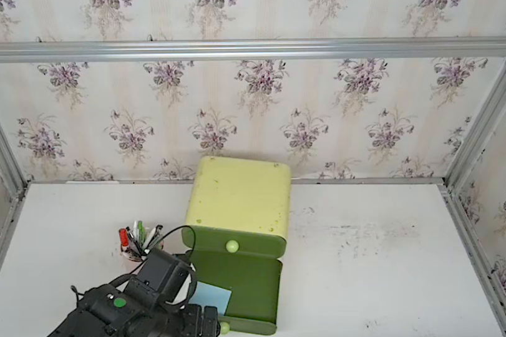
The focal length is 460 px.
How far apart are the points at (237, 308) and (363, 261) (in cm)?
36.0
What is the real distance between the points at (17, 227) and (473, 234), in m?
1.167
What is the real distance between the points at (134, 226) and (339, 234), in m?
0.502
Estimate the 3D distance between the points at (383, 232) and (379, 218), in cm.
4.6
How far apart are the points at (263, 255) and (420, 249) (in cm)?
46.0
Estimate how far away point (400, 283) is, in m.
1.032
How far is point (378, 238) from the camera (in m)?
1.118
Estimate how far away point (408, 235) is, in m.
1.127
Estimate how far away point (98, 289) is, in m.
0.580
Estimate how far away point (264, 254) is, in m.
0.872
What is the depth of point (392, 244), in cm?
111.5
